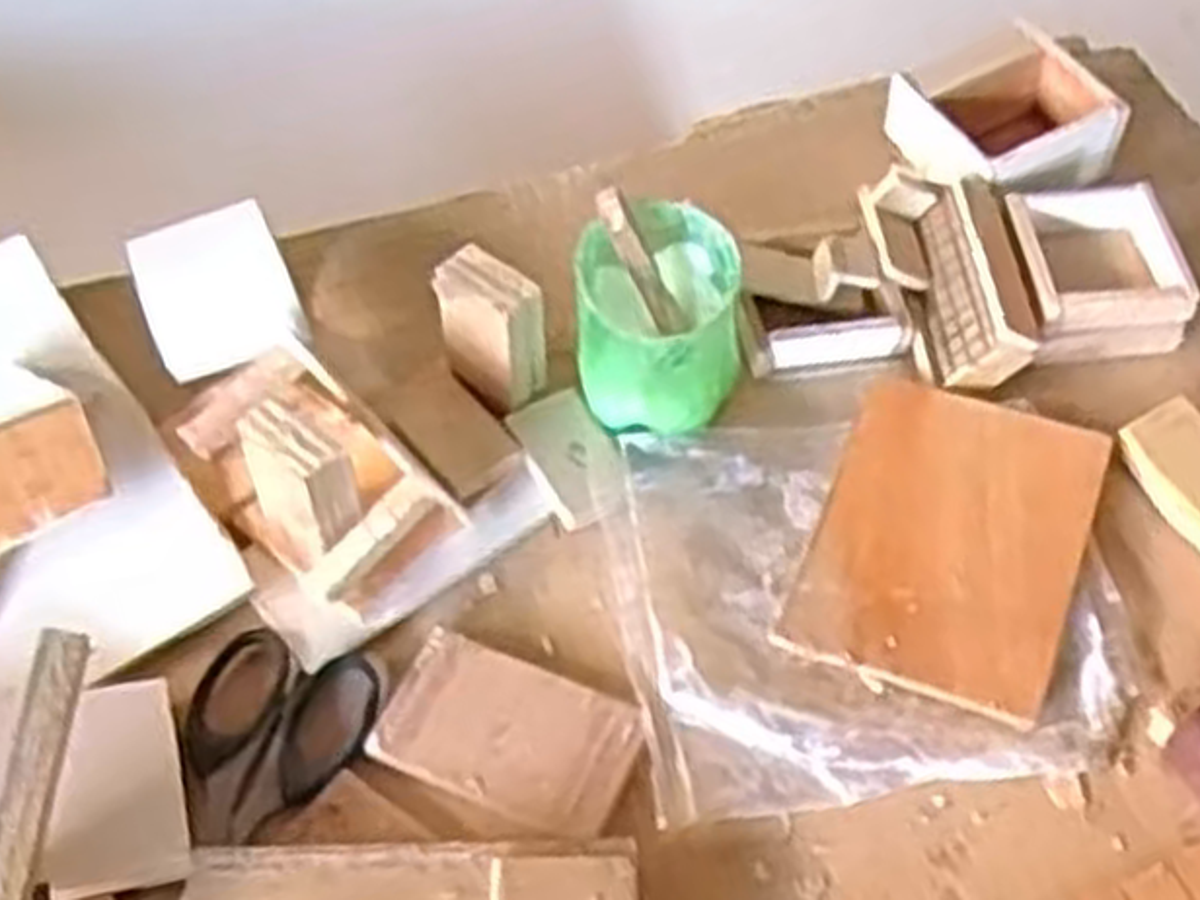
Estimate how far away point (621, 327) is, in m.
0.491
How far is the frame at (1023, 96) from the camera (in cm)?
61.0
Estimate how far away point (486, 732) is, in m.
0.463
